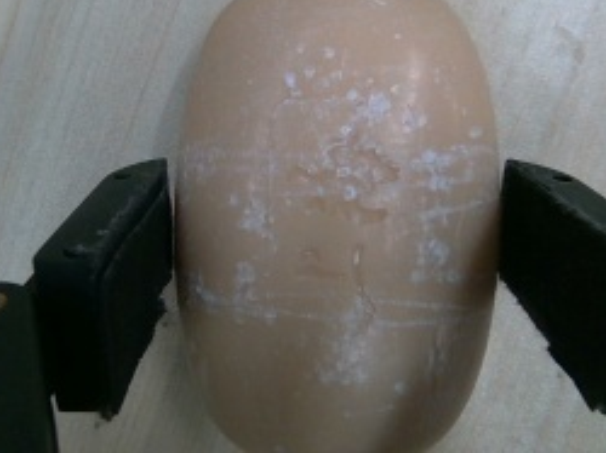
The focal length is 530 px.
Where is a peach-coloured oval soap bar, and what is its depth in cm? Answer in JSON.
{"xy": [340, 158], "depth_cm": 7.6}
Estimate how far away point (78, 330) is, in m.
0.065
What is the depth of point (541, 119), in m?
0.111
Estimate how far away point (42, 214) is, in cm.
11.4
